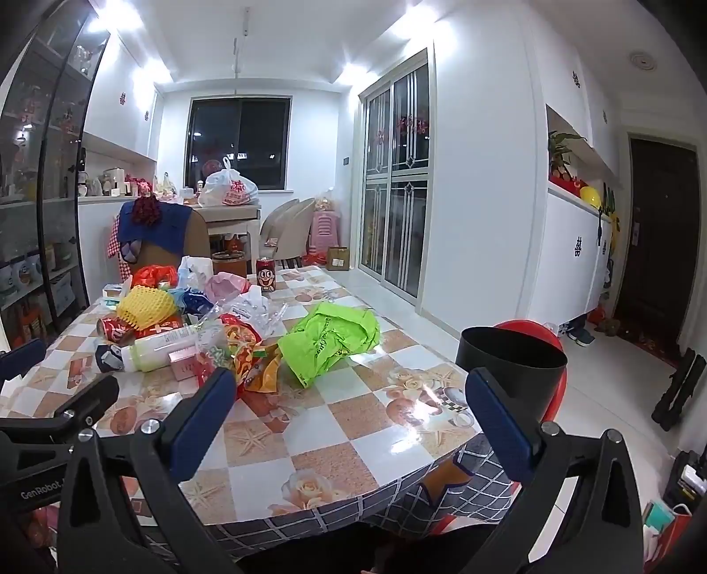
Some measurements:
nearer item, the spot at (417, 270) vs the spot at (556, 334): the spot at (556, 334)
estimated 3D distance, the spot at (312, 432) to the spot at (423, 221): 1941 mm
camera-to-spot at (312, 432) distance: 263 mm
